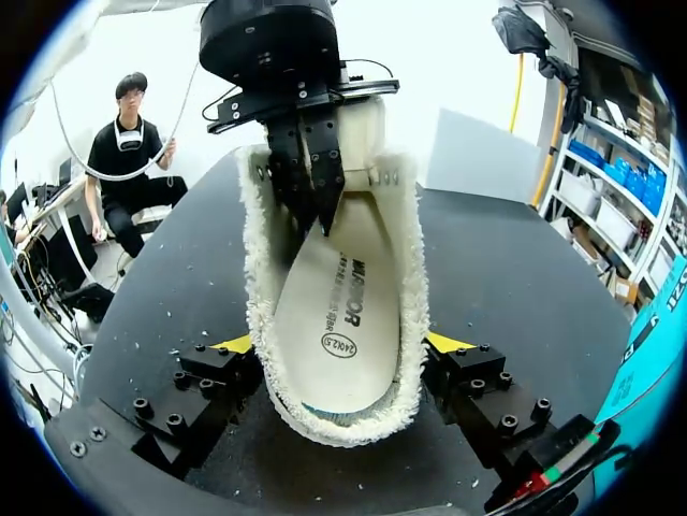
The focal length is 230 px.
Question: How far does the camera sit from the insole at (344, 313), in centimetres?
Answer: 11.2 cm, roughly.

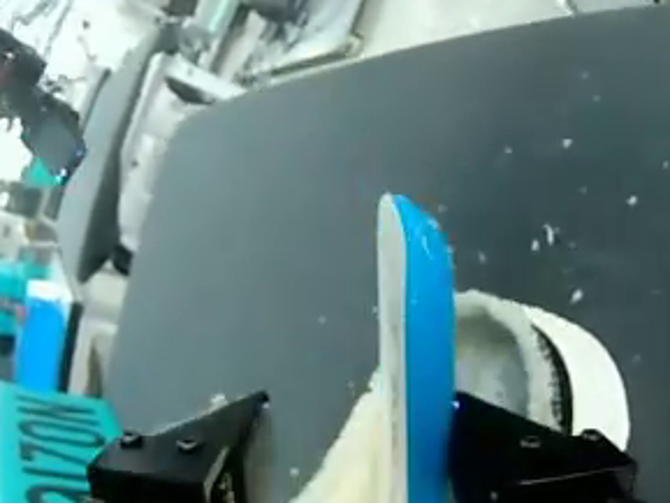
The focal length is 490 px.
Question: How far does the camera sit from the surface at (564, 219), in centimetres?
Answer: 17.0 cm, roughly.

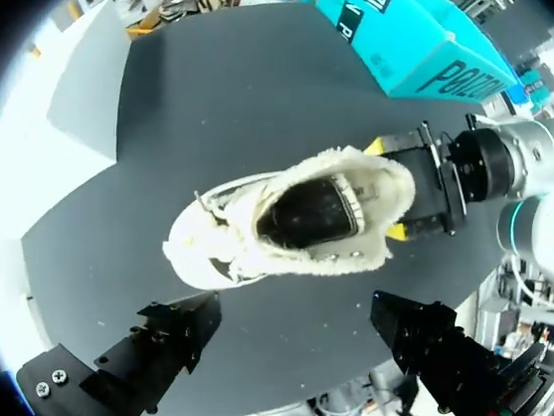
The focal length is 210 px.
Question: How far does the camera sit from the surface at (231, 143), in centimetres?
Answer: 23.1 cm, roughly.

